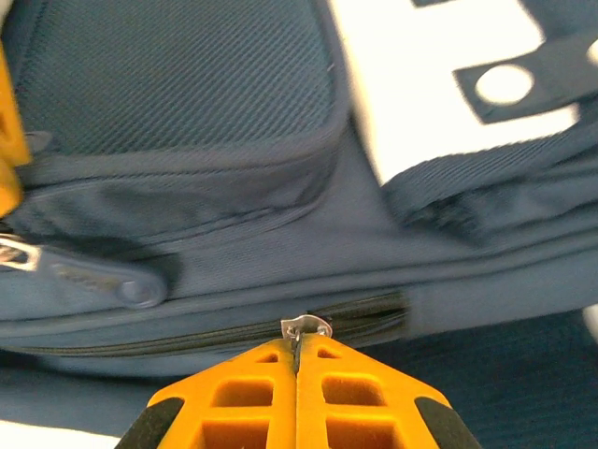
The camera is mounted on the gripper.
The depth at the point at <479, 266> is 11 centimetres.
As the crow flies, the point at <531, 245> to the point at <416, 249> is 3 centimetres.
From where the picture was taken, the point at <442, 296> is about 11 centimetres away.
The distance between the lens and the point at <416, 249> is 11 centimetres.
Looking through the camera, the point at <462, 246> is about 11 centimetres away.
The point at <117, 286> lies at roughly 10 centimetres from the camera.
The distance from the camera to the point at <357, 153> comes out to 12 centimetres.
